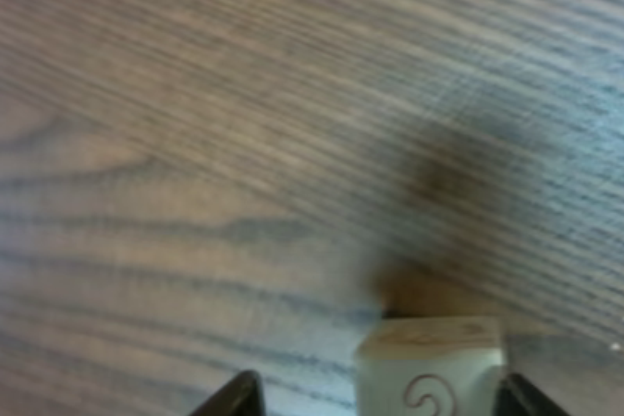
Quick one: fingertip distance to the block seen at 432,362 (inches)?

0.5

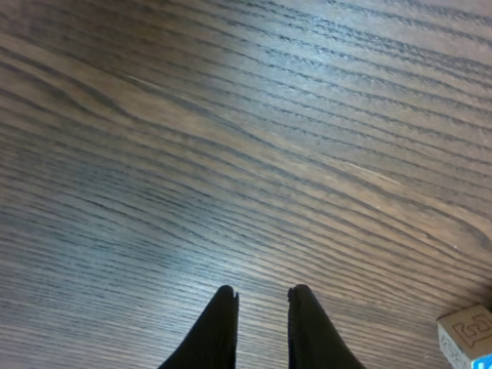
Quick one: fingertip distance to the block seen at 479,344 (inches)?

6.2

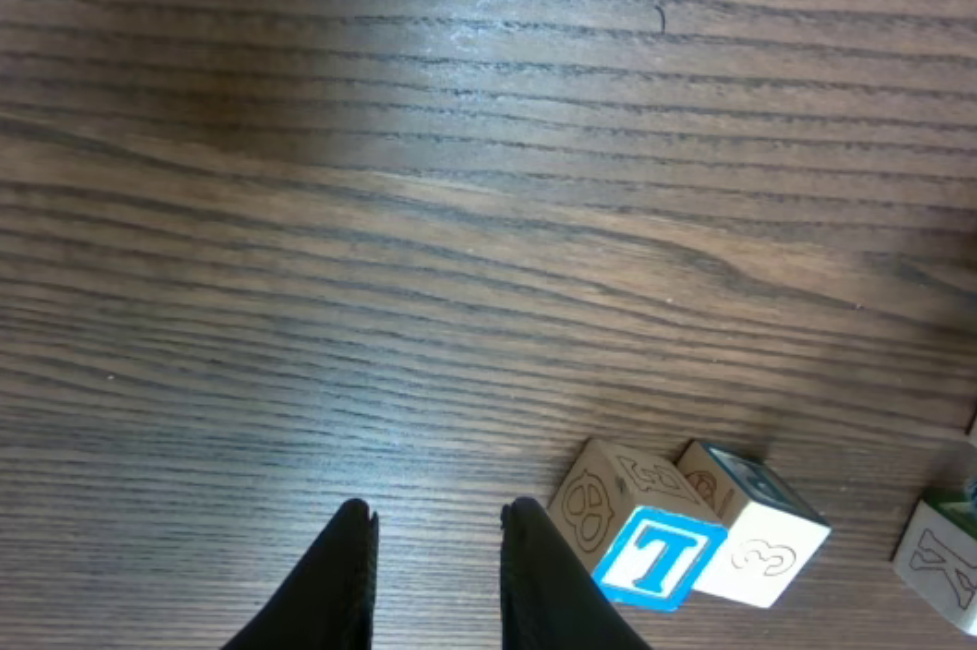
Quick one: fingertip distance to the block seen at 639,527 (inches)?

3.0

